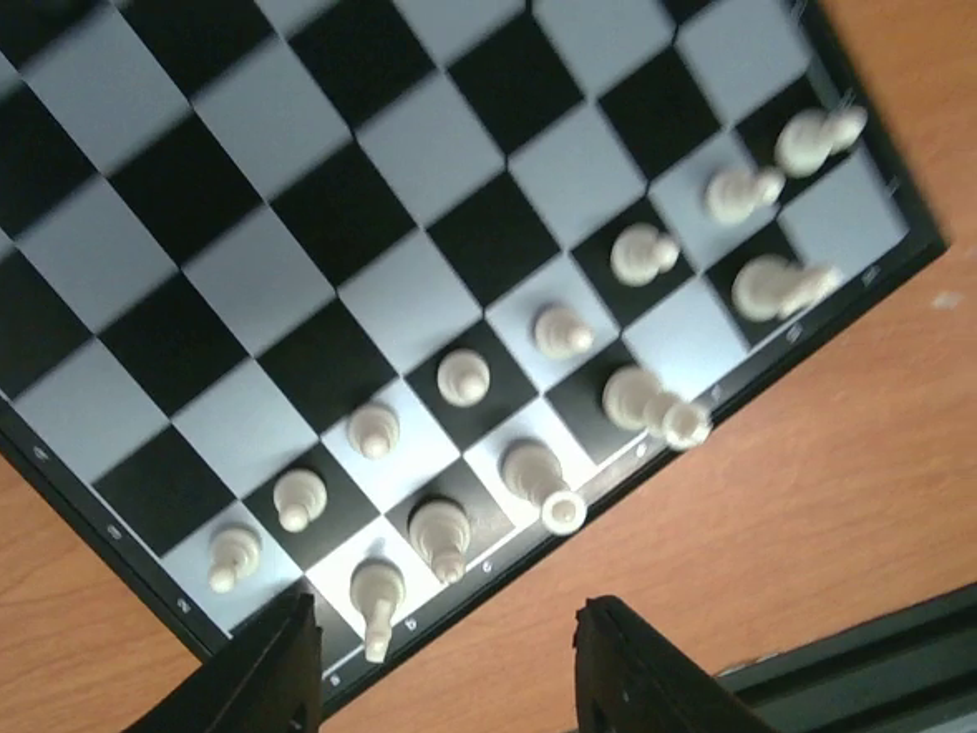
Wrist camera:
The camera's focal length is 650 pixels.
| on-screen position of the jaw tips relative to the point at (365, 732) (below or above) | above |
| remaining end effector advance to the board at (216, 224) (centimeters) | 12 |
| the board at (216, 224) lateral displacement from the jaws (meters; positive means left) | +0.07 |
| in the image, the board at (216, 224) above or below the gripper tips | above |
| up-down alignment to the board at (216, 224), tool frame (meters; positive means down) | -0.04 |
